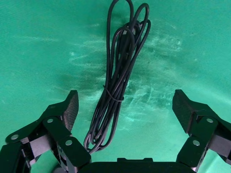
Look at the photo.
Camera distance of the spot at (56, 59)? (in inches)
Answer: 6.1 in
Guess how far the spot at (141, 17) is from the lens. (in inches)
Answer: 6.1 in
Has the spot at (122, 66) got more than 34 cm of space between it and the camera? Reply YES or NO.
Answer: NO
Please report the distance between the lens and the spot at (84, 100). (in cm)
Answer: 17.5 cm
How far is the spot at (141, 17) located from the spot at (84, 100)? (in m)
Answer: 0.105 m
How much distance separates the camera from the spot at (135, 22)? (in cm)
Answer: 14.6 cm
